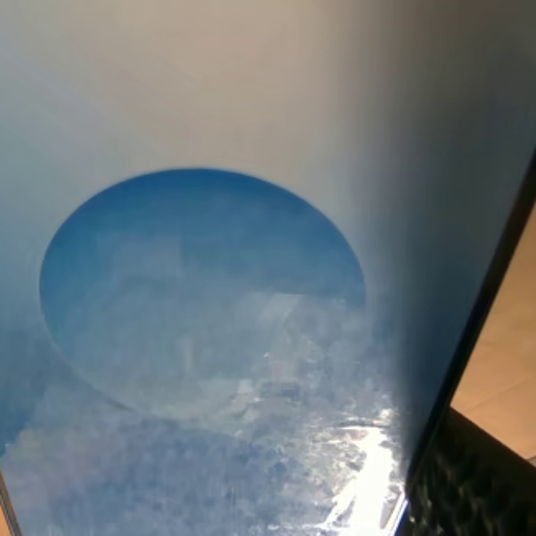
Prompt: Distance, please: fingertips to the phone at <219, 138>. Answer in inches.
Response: 2.2 inches

